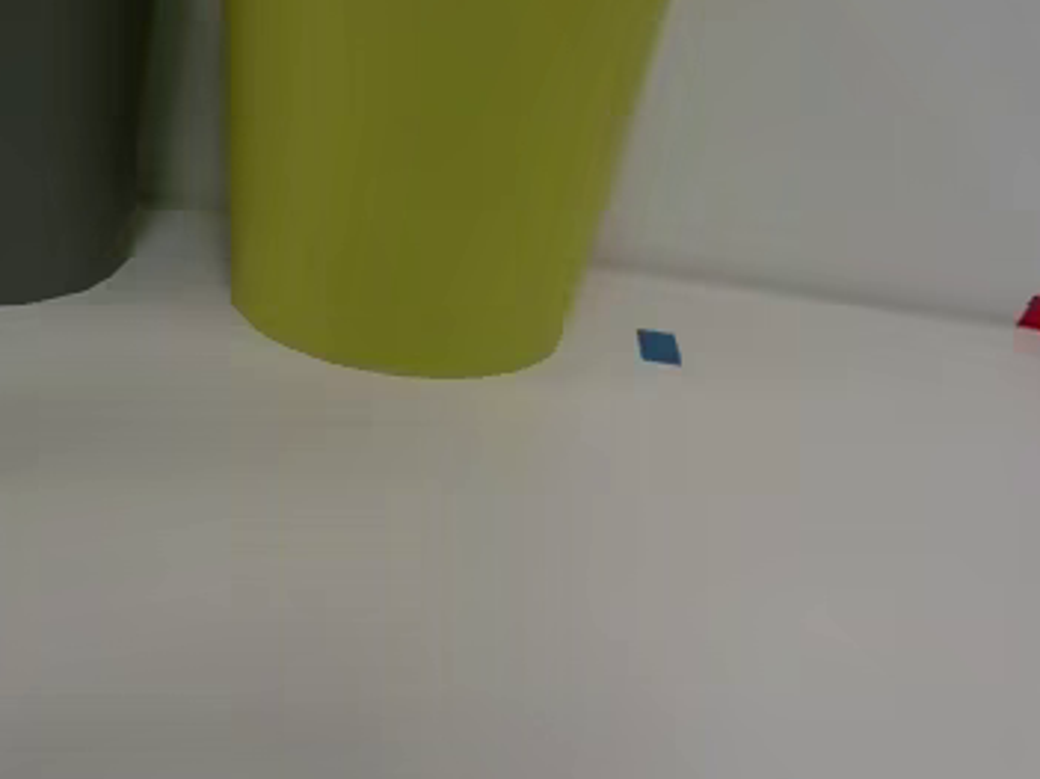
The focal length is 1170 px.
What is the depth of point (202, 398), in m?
0.451
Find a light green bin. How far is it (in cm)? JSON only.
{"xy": [440, 25], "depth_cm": 40.8}
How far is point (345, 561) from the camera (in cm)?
37.0
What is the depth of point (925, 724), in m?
0.336
